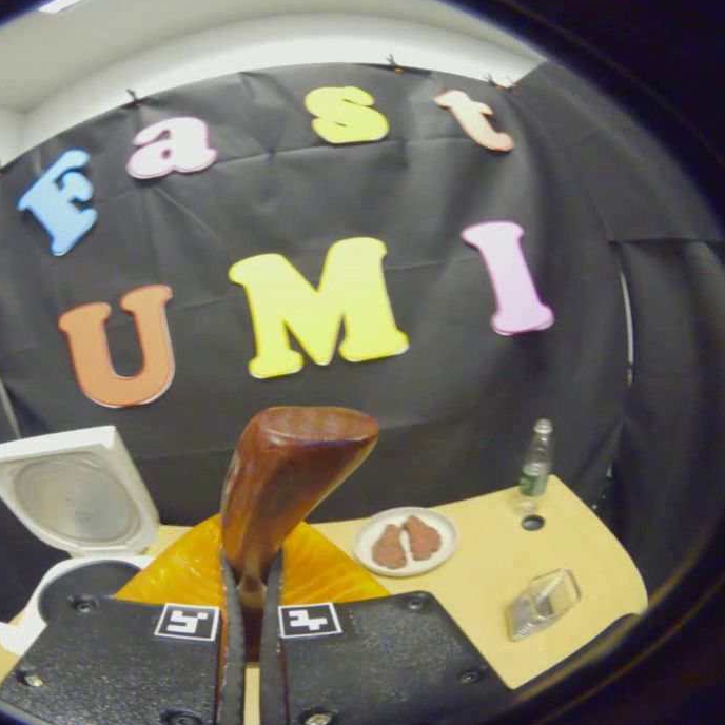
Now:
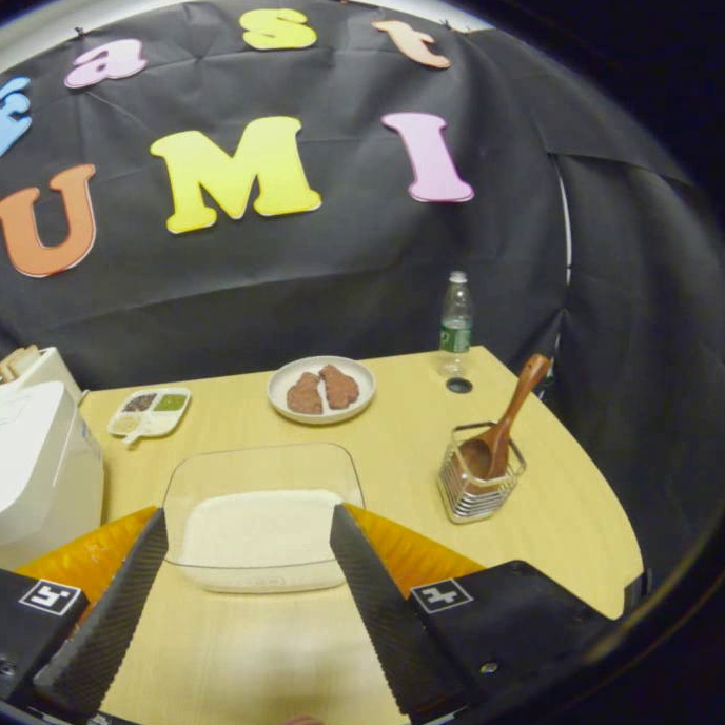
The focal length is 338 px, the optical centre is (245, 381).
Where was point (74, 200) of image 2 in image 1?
[149, 327]
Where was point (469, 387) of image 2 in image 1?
[541, 522]
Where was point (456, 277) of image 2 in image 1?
[541, 426]
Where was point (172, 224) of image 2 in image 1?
[255, 369]
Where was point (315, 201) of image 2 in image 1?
[402, 344]
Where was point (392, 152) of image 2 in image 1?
[475, 276]
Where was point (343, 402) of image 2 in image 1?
[426, 553]
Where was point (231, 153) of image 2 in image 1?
[315, 285]
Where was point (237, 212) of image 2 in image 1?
[324, 358]
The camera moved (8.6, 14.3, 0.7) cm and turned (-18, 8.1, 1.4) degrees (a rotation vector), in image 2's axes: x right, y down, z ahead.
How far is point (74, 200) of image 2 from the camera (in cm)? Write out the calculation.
In image 1: (149, 327)
Lens distortion: too large to triangulate
Depth by eye ≈ 63.6 cm
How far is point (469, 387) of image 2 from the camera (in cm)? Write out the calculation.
In image 1: (541, 522)
Lens distortion: too large to triangulate
Depth by eye ≈ 54.3 cm
